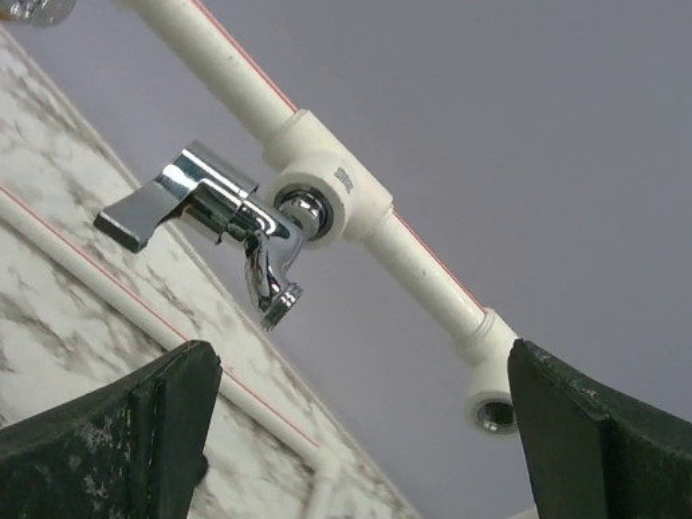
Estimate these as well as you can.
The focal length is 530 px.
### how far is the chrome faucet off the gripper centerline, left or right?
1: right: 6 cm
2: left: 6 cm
2

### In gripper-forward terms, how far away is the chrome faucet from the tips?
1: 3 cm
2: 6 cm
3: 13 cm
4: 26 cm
2

